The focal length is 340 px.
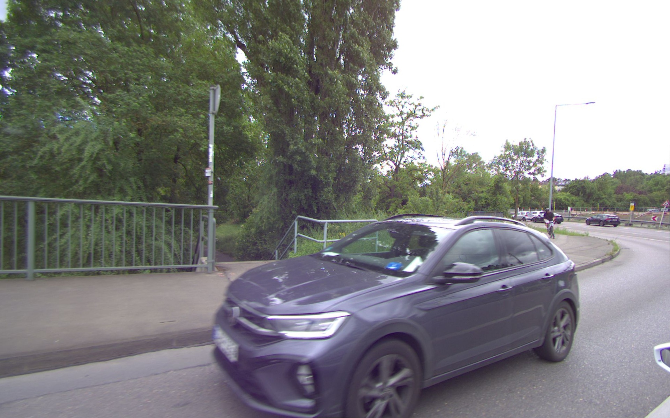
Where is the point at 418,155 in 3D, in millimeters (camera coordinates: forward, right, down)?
(31385, 7402, -4953)

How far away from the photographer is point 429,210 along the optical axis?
52.3 feet

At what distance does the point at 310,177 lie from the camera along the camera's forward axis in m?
12.1

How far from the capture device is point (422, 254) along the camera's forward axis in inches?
142

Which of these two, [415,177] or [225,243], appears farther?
[225,243]

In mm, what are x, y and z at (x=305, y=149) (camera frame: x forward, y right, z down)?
(10605, -995, -1850)

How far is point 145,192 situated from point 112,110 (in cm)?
206

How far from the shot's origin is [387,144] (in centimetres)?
2852

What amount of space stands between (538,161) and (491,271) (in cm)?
4053

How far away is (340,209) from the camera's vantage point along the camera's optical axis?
12319 millimetres

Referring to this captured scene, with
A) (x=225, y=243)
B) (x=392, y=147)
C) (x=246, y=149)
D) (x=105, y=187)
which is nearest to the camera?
(x=105, y=187)

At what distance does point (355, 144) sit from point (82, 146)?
7.55 metres

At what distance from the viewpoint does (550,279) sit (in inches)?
144

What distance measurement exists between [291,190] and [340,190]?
5.78 feet

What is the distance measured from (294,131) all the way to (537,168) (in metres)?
34.0

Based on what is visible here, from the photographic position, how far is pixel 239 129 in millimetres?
12653

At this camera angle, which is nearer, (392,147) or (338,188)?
(338,188)

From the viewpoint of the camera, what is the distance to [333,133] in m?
11.3

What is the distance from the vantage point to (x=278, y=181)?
11325 millimetres

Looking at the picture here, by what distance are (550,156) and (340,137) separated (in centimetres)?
2850

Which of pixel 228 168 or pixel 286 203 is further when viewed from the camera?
pixel 228 168

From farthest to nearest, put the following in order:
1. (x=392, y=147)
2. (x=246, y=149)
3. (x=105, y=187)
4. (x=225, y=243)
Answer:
(x=225, y=243), (x=392, y=147), (x=246, y=149), (x=105, y=187)

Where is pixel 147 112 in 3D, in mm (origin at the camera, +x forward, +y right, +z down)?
(7528, -4177, -2081)
